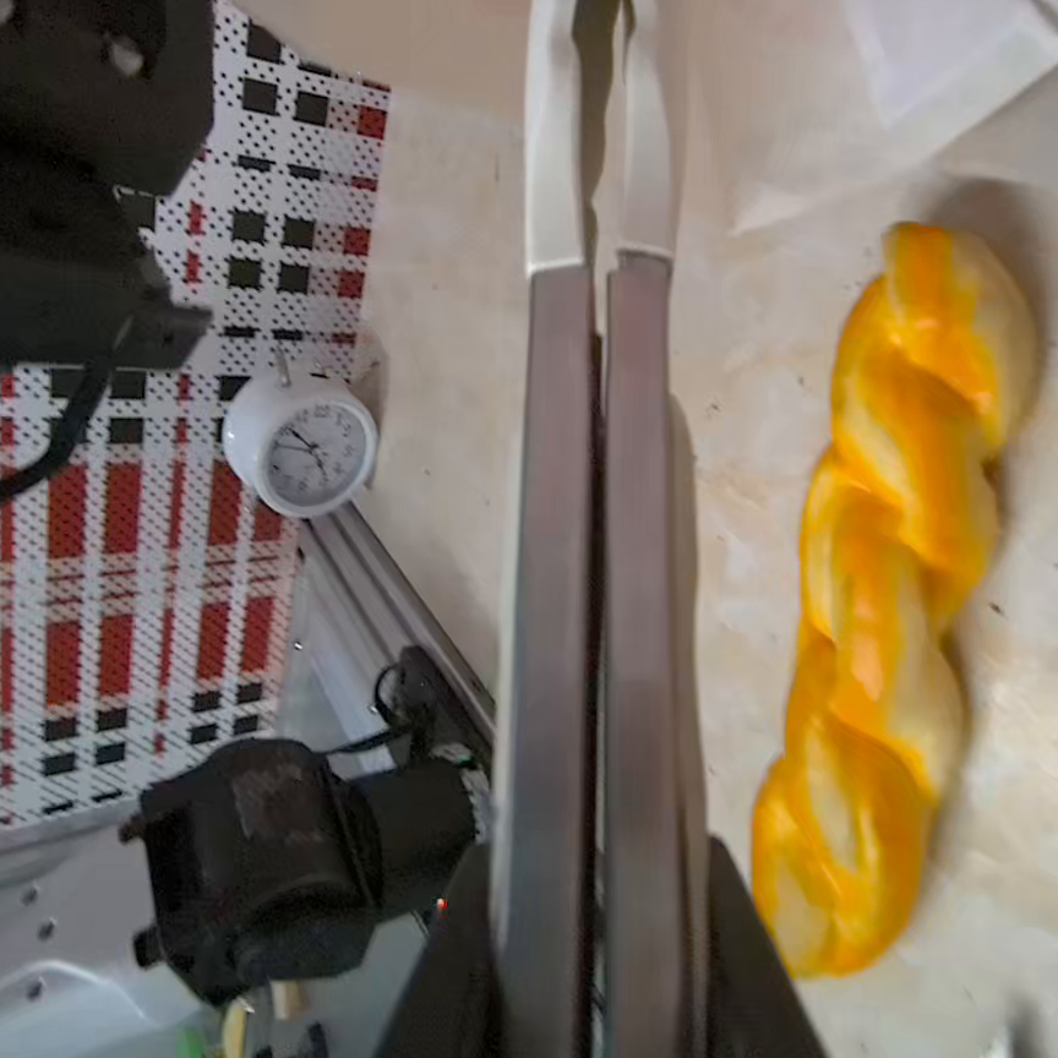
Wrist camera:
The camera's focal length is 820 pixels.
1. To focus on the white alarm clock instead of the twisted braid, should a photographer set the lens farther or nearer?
farther
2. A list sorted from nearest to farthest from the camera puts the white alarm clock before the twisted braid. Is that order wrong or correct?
wrong
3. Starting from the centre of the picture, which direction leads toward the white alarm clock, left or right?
left
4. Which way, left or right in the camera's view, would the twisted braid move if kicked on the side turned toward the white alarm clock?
right
